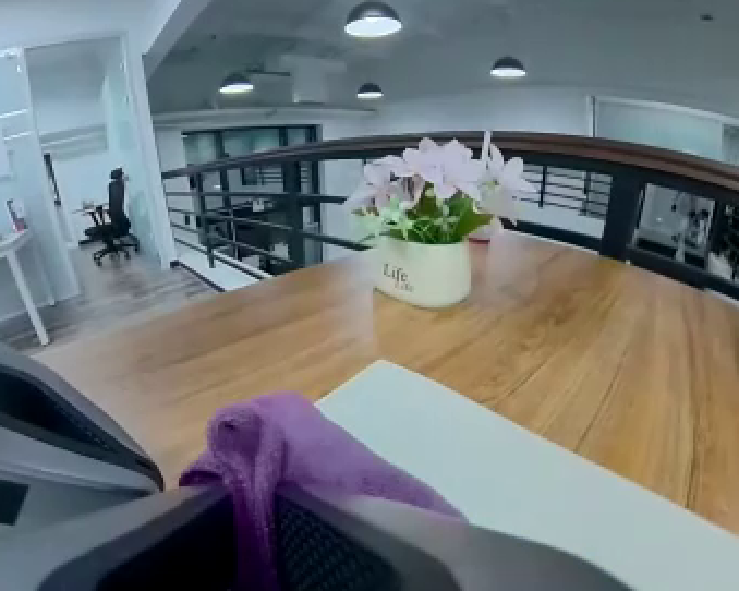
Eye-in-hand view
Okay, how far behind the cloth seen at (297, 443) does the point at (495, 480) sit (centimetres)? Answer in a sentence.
Along the optical axis, the point at (495, 480) is offset behind the cloth seen at (297, 443) by 3.1 centimeters.
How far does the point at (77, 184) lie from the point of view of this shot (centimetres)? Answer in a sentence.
From the lens, the point at (77, 184) is about 318.7 centimeters away.
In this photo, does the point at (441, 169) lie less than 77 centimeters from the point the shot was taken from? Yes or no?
Yes.
